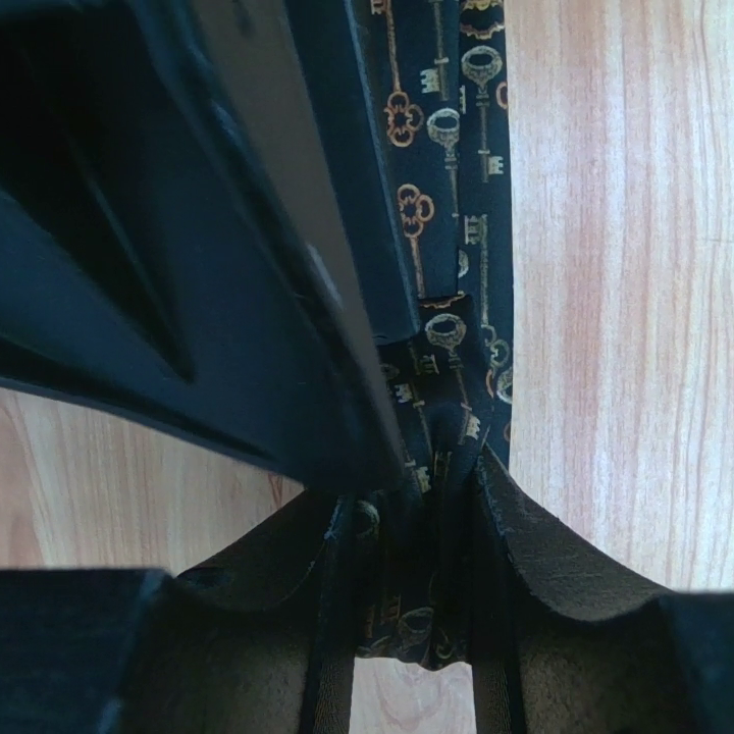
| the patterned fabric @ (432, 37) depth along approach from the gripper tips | 61 millimeters |
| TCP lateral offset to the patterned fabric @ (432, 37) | right 3 millimeters |
